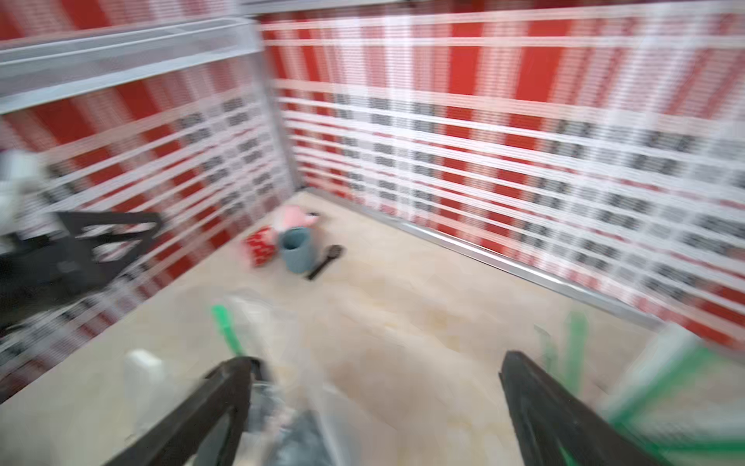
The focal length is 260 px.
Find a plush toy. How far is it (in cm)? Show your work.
Position in the image: (291, 217)
Edge pixels: (248, 254), (303, 210)
Apparent size = sqrt((303 - 248)^2 + (254 - 210)^2) = 70 px
True size ≈ 15.6 cm
Distance = focal length * true size / apparent size = 260 * 15.6 / 70 = 57.9 cm
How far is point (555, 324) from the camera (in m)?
0.465
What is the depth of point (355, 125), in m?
0.653
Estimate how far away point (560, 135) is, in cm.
42.5
